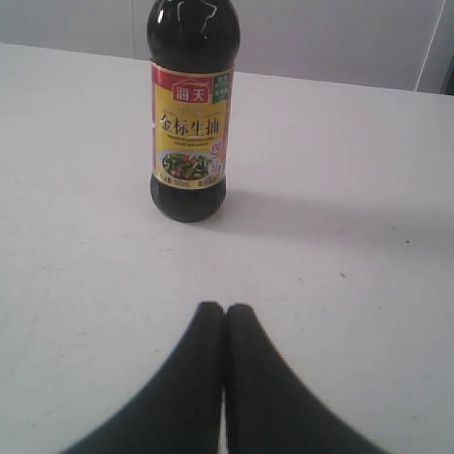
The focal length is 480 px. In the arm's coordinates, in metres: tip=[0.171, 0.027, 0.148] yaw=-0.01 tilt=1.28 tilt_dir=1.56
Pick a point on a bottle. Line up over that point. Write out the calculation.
Bottle: at (192, 116)
Spot straight below the gripper: below the picture
Gap right in the picture ≈ -0.020 m
Gap up in the picture ≈ 0.236 m
Picture right, in the arm's axes = (cos(yaw), sin(yaw)) = (cos(-0.01), sin(-0.01)) = (1.000, -0.010)
Picture up, in the arm's axes = (-sin(yaw), cos(yaw)) = (0.010, 1.000)
Move = gap right · picture right + gap up · picture up = -0.020 · (1.000, -0.010) + 0.236 · (0.010, 1.000) = (-0.018, 0.236) m
New position = tip + move = (0.171, 0.027) + (-0.018, 0.236) = (0.153, 0.263) m
Length of the move = √((-0.018)² + 0.236²) = 0.237 m
Lined up before moving (within 0.02 m)? 0.237 ≥ 0.02, so no
